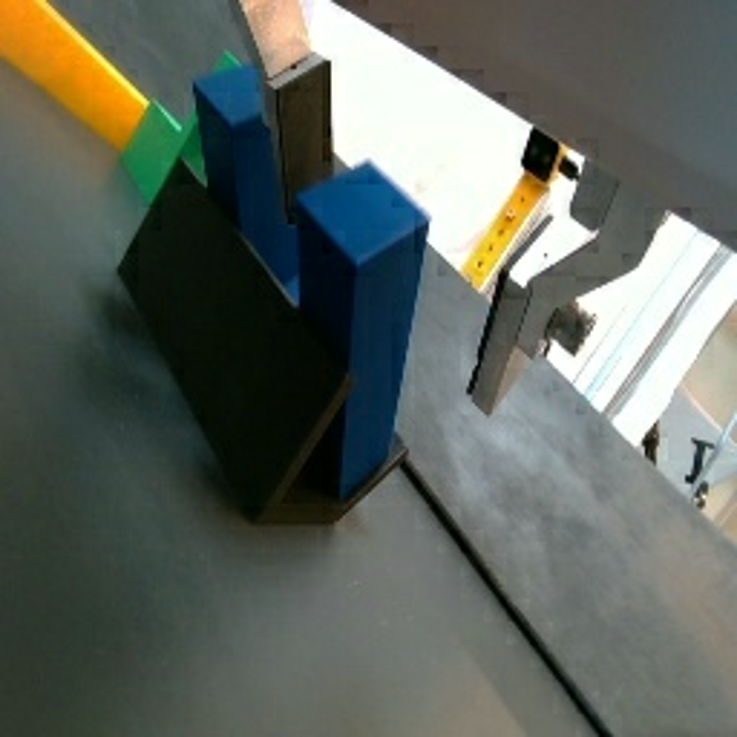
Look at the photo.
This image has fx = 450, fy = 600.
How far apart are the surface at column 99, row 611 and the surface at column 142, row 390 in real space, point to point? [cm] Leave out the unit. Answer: 7.6
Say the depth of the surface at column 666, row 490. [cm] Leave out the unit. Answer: 39.6
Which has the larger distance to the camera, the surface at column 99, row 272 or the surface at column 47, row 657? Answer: surface at column 99, row 272
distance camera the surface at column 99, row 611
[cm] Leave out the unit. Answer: 8.6
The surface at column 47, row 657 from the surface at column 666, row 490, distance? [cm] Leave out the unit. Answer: 45.8
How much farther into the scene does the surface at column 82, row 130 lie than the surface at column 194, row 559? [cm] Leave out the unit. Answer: 20.4
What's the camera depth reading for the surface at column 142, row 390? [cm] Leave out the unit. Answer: 15.2
